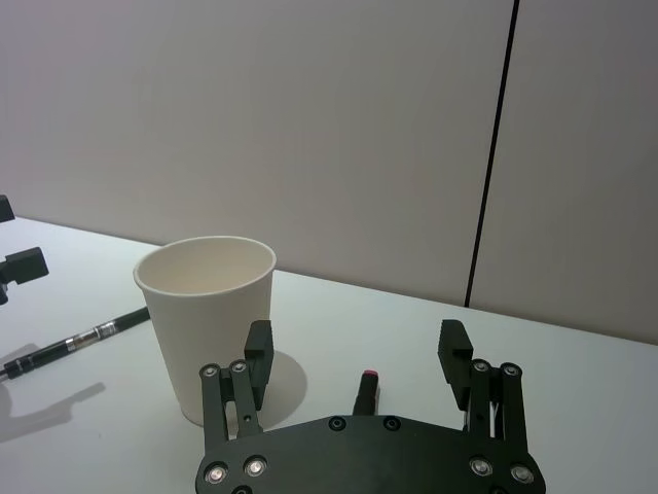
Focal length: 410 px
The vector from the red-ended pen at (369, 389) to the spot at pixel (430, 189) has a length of 20.9 centimetres.
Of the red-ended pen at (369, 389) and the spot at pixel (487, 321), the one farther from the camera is the spot at pixel (487, 321).
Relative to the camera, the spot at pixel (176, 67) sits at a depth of 44.7 centimetres.
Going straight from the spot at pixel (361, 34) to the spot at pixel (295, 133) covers 11.7 centimetres.
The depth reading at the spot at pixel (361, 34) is 37.1 centimetres.
